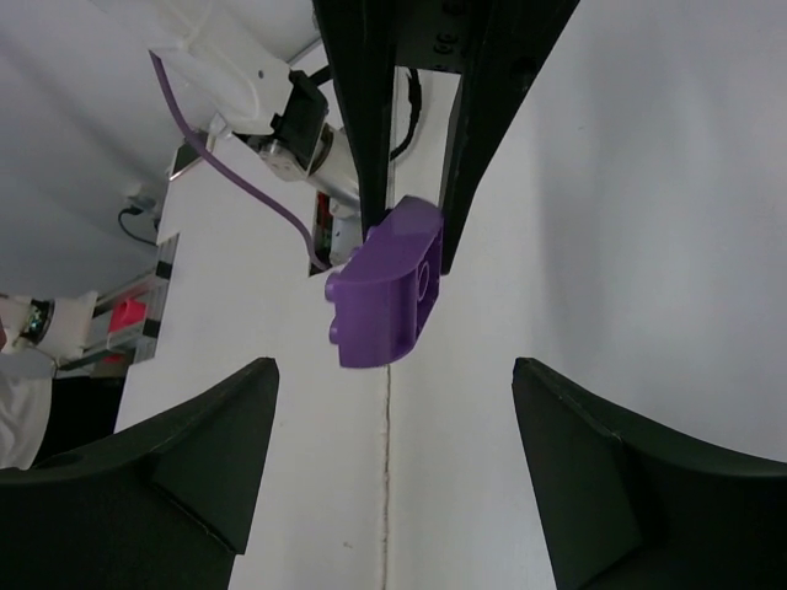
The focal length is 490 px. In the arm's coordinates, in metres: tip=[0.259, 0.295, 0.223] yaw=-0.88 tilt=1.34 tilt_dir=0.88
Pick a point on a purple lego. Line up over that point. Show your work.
Purple lego: pixel (384, 294)
Going straight down, the gripper lands at: (393, 371)
Offset right in the picture: about 0.014 m
Offset up in the picture: about 0.015 m
Picture right, in the arm's axes = (cos(yaw), sin(yaw)) = (cos(-0.88), sin(-0.88)) = (0.637, -0.771)
Picture up, in the arm's axes = (-sin(yaw), cos(yaw)) = (0.771, 0.637)
Move = offset right * picture right + offset up * picture up = 0.014 * (0.637, -0.771) + 0.015 * (0.771, 0.637) = (0.020, -0.001) m
Target = tip + move = (0.259, 0.295) + (0.020, -0.001) = (0.279, 0.294) m
Length of the move = sqrt(0.020^2 + (-0.001)^2) = 0.02002 m
Lined up before the move (within 0.02 m)? 0.02002 >= 0.02, so no
